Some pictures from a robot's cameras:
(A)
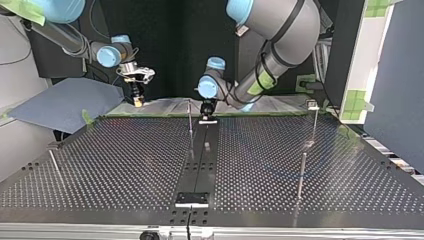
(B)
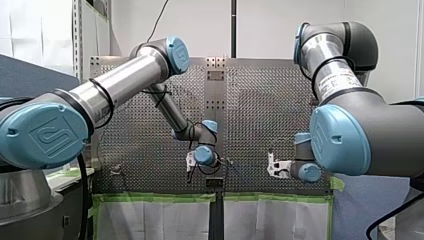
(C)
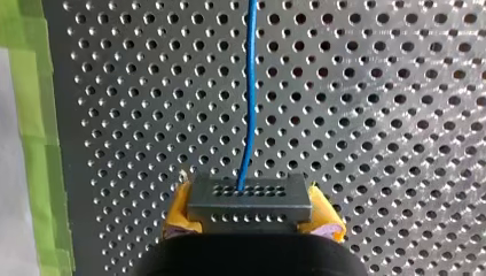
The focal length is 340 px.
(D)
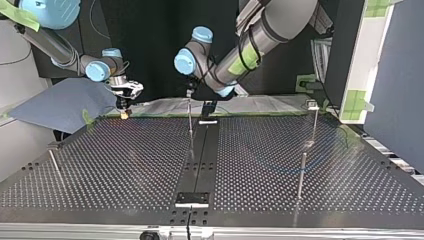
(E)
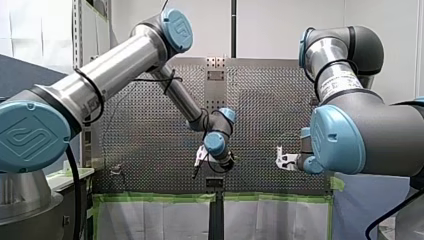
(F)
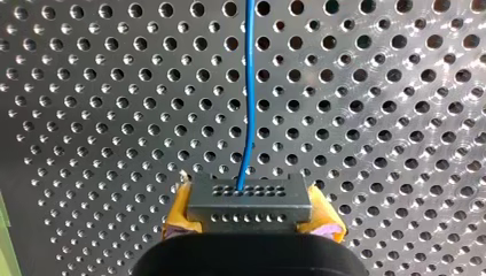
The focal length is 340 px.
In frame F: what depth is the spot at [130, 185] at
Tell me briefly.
Estimated at 280 millimetres.
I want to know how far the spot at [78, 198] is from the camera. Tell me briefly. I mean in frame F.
Somewhere near 289 millimetres.
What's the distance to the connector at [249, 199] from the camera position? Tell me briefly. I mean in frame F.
About 118 millimetres from the camera.
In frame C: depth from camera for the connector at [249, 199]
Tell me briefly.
Roughly 115 millimetres from the viewpoint.
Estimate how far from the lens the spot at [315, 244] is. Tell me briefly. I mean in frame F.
Approximately 81 millimetres.
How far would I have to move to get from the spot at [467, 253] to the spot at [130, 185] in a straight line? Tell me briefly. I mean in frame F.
I'd say 265 millimetres.
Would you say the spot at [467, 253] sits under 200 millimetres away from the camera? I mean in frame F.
No.
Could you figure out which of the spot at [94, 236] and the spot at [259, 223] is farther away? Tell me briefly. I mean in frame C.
The spot at [94, 236].
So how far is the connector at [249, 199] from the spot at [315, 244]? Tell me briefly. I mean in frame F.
Close to 40 millimetres.
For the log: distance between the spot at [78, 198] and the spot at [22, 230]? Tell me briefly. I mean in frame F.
Around 75 millimetres.
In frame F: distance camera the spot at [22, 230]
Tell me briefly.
Looks like 314 millimetres.
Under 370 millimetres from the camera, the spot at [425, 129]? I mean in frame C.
Yes.
